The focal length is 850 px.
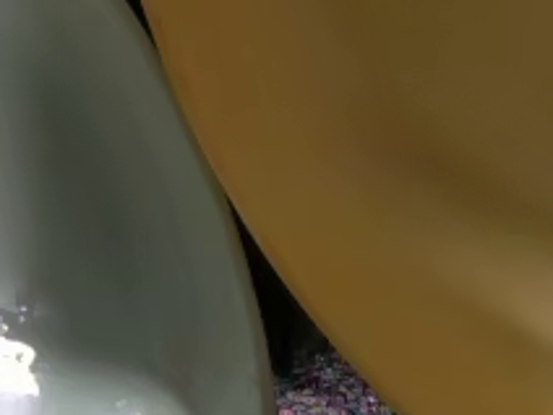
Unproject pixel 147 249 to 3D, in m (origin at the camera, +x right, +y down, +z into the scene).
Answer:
(-0.016, 0.005, 0.104)

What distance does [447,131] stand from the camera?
0.320 ft

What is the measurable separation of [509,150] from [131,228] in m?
0.046

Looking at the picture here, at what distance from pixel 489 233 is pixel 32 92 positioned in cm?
5.6

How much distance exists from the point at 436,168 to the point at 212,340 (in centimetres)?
3.4

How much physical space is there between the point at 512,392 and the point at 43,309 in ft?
0.192

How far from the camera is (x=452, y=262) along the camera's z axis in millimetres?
100

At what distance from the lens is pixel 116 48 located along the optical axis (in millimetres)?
98

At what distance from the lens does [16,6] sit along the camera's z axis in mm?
97

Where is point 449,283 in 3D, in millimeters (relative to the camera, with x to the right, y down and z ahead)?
(20, 9, 100)

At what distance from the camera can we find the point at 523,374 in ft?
0.337

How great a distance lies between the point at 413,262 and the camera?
0.326ft

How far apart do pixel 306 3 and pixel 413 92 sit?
0.016 meters

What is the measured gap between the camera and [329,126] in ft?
0.313

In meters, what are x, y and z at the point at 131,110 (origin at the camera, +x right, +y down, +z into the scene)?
(-0.017, -0.011, 0.100)

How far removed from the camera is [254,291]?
0.105m

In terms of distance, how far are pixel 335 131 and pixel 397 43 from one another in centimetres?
1.2

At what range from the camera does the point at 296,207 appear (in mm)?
97
